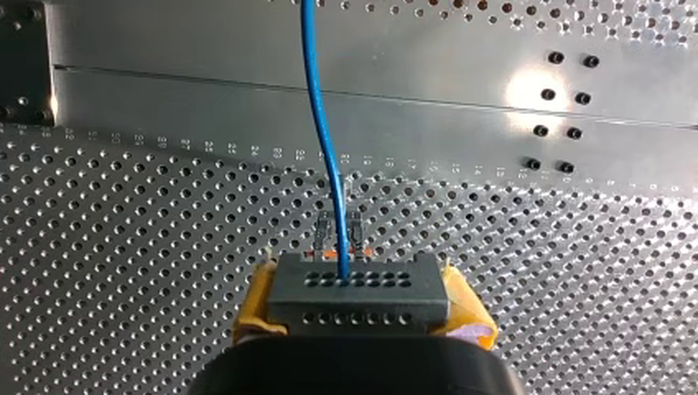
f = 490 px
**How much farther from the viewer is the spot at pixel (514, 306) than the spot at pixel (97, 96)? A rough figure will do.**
7 cm

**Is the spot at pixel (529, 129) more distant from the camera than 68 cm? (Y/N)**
N

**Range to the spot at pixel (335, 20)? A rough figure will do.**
40 cm

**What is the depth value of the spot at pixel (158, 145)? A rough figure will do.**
43 cm

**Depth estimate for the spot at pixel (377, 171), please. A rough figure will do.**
44 cm

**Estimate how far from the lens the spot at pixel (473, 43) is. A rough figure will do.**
41 cm

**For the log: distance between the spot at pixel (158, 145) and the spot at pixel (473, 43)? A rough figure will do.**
28 cm

